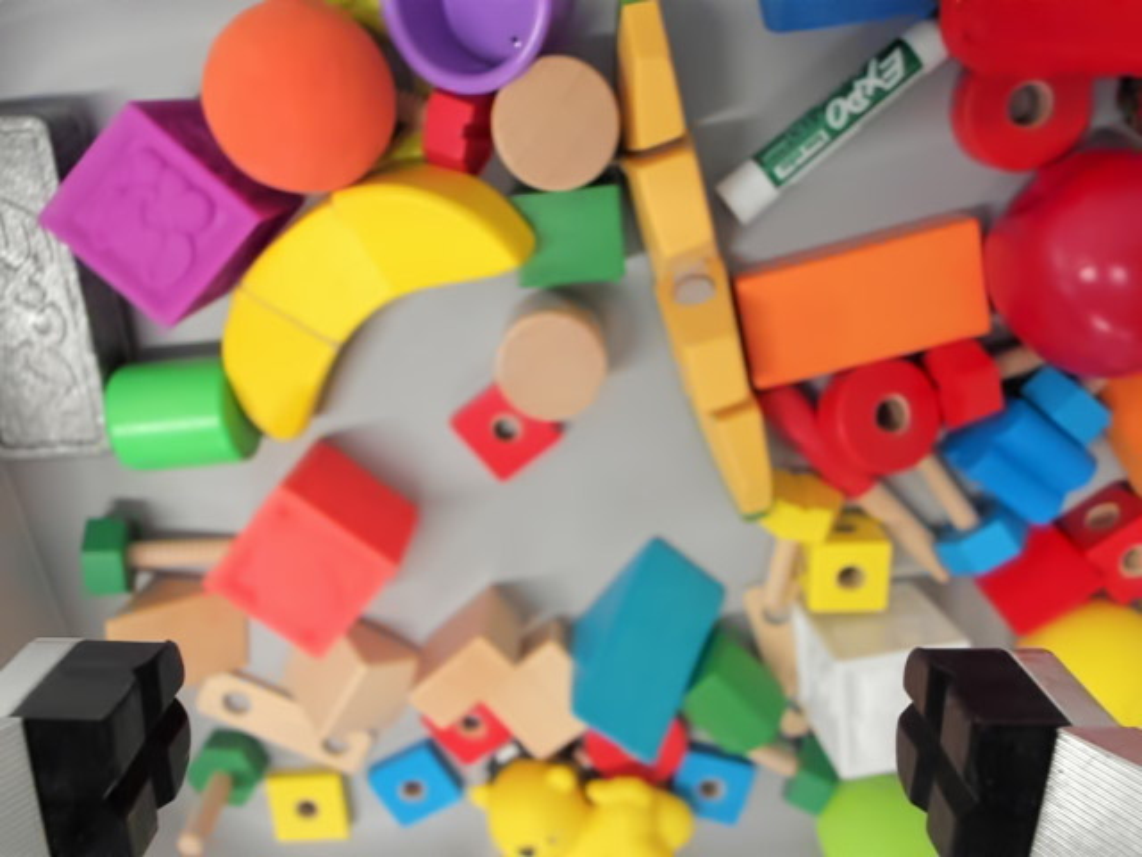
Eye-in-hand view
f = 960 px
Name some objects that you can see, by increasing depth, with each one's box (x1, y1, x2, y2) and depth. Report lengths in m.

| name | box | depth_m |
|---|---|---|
| orange ball | [202, 0, 396, 193] | 0.281 |
| red ball | [985, 150, 1142, 377] | 0.306 |
| purple cube | [41, 100, 303, 327] | 0.308 |
| yellow curved block | [223, 164, 535, 439] | 0.309 |
| green marker | [717, 20, 948, 225] | 0.336 |
| green cylinder block | [105, 357, 261, 470] | 0.347 |
| orange rectangular block | [735, 216, 990, 389] | 0.348 |
| red cube block | [205, 441, 418, 657] | 0.350 |
| red cube block | [923, 339, 1005, 428] | 0.350 |
| white cube | [792, 582, 971, 780] | 0.362 |
| orange rectangular block | [410, 587, 523, 723] | 0.375 |
| red cube block | [978, 527, 1103, 636] | 0.382 |
| teal wooden block | [573, 539, 724, 762] | 0.382 |
| red cube block | [451, 386, 562, 480] | 0.384 |
| orange rectangular block | [485, 621, 585, 759] | 0.409 |
| yellow toy bear | [469, 761, 694, 857] | 0.414 |
| red cube block | [583, 720, 689, 784] | 0.424 |
| red cube block | [423, 705, 512, 764] | 0.429 |

